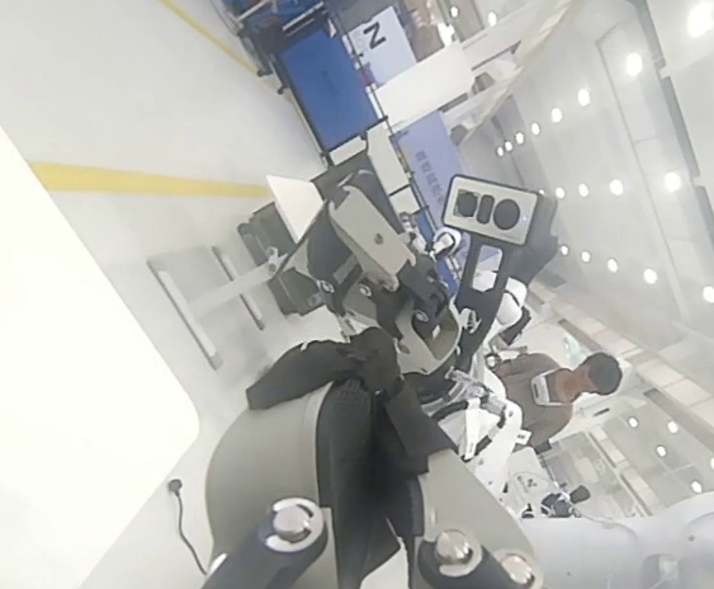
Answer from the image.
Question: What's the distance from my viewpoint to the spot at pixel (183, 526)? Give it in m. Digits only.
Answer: 1.57

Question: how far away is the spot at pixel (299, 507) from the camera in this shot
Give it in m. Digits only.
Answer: 0.09

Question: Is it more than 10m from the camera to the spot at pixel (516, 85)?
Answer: nope

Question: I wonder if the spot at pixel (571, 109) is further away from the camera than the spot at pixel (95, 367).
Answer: yep

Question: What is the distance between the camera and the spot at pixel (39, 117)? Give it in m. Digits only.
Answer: 2.12

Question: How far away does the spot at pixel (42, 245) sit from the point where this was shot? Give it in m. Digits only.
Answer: 0.69

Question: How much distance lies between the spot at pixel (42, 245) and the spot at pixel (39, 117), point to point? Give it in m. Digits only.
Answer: 1.67

